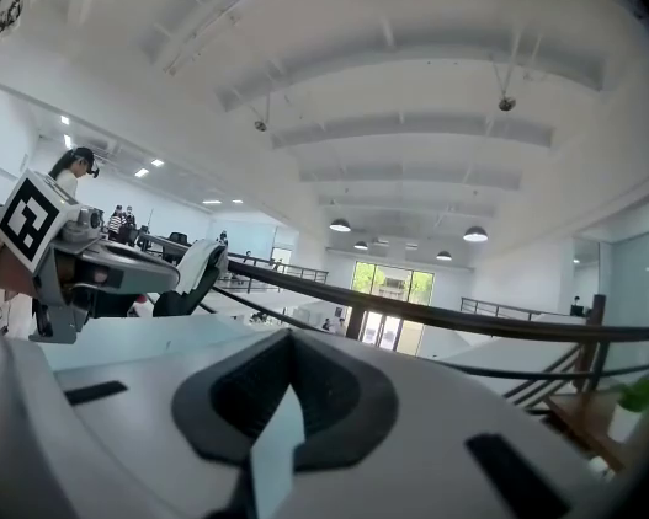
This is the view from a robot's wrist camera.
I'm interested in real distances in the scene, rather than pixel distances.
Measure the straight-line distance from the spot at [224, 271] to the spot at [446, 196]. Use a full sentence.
Measured in 3D, the distance from the spot at [224, 271] to the spot at [446, 196] is 18.3 ft.

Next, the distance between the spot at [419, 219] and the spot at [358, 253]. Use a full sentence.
The distance of the spot at [419, 219] from the spot at [358, 253] is about 7.6 ft.

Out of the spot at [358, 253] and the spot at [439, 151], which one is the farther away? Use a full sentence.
Of the spot at [358, 253] and the spot at [439, 151], the one with the larger depth is the spot at [358, 253].

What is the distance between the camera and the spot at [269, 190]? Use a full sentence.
Along the camera's viewing axis, the spot at [269, 190] is 14.4 ft out.

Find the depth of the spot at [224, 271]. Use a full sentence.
From the viewpoint of this photo, the spot at [224, 271] is 3.7 ft away.

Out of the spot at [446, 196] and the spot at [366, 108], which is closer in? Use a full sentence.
Of the spot at [446, 196] and the spot at [366, 108], the lower depth value goes to the spot at [366, 108].

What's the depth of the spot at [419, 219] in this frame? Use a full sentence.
The range from the camera to the spot at [419, 219] is 19.1 ft.

